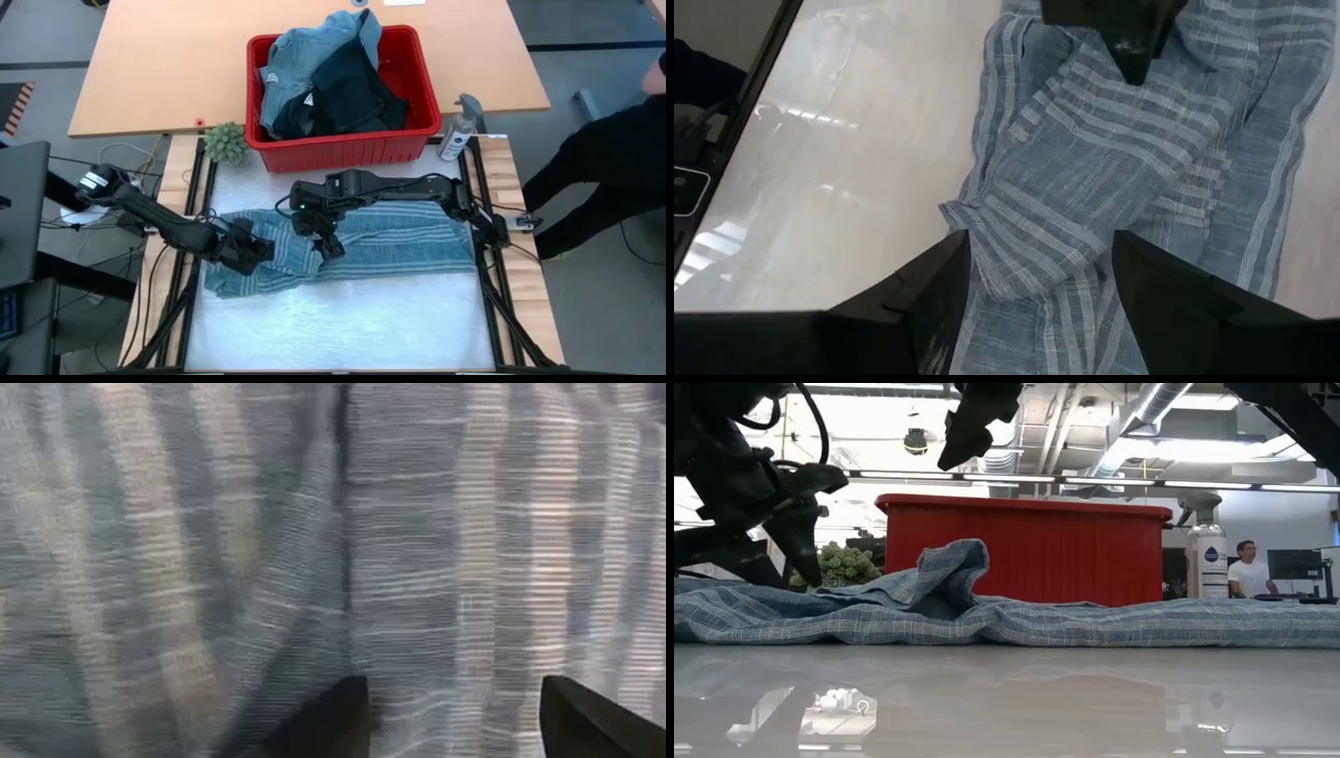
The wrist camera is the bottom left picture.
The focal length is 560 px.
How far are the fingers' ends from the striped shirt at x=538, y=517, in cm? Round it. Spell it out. Four centimetres
